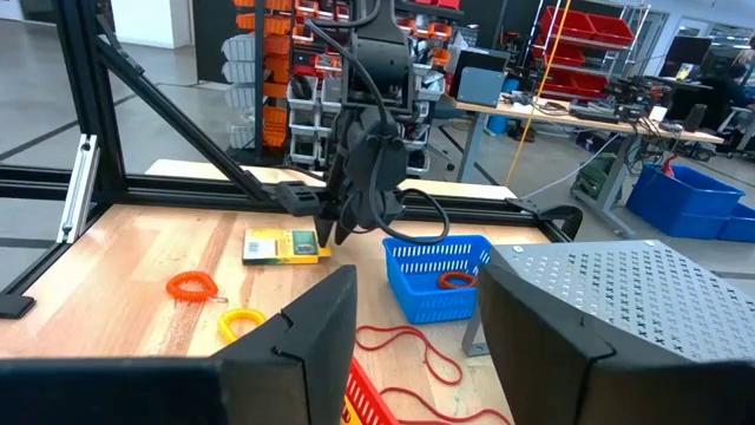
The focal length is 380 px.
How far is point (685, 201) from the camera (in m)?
2.560
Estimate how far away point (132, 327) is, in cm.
38.2
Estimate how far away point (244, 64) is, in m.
2.399
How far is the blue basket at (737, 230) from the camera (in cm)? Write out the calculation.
Actual span ≈ 25.9 cm
Edges: (736, 241), (739, 204)
Span in pixels = √((739 - 736)² + (241 - 204)²) = 37 px
Depth = focal length · actual span / span in pixels = 380 · 25.9 / 37 = 266.0 cm
